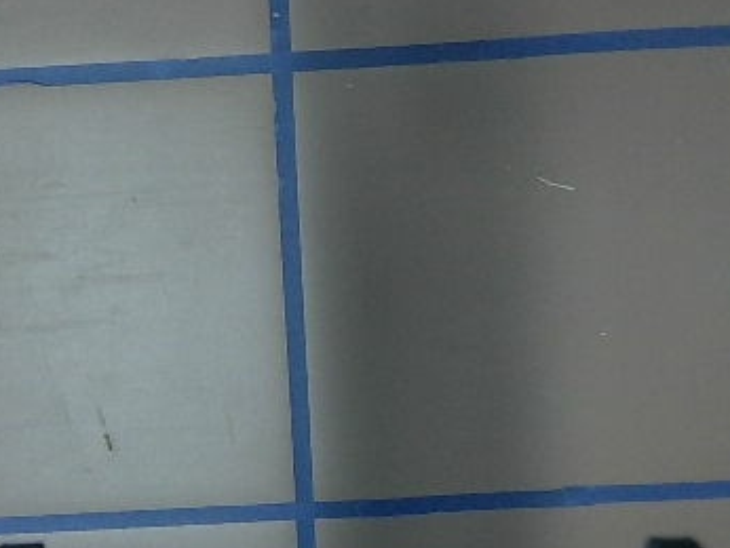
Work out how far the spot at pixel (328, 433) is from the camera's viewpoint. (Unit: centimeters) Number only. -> 52.5
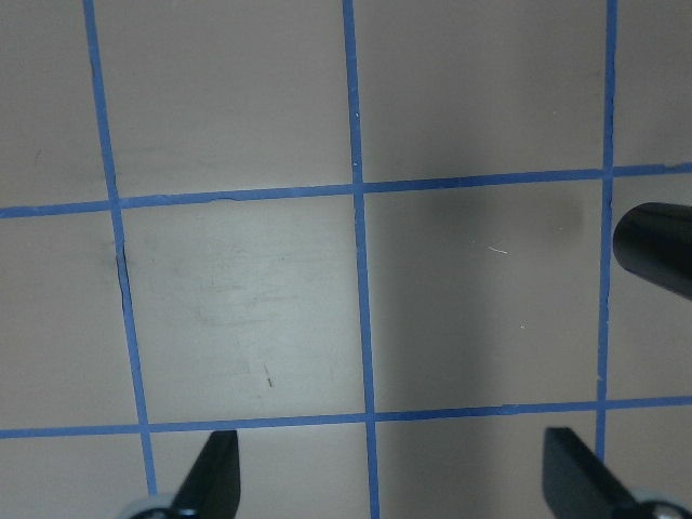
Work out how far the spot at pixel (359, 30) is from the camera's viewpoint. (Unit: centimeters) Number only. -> 46.4
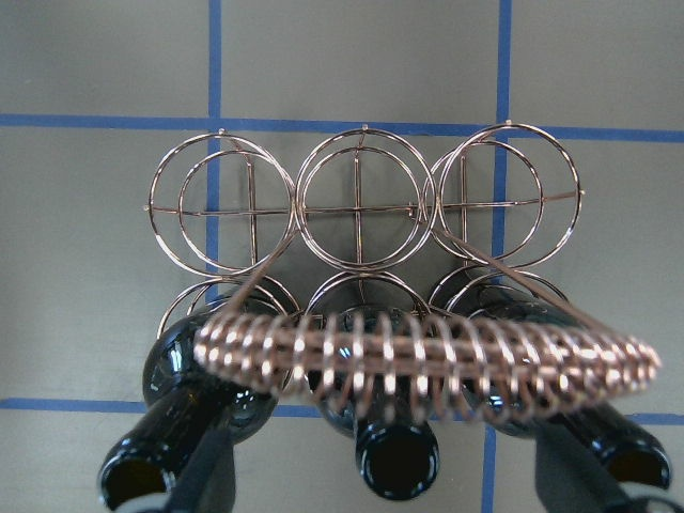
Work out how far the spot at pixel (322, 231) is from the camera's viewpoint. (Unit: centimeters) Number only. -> 41.2
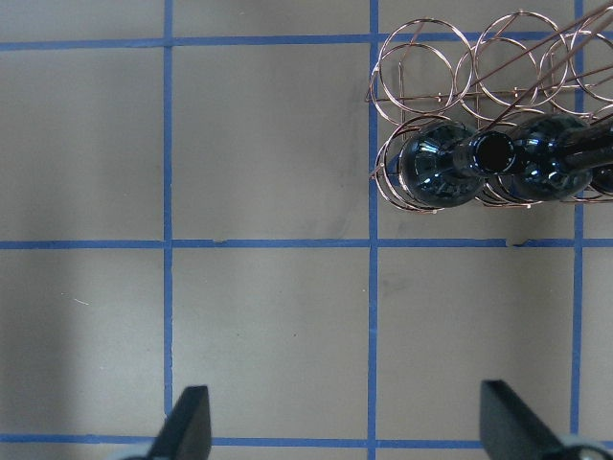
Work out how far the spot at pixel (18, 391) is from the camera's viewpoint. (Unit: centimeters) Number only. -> 54.0
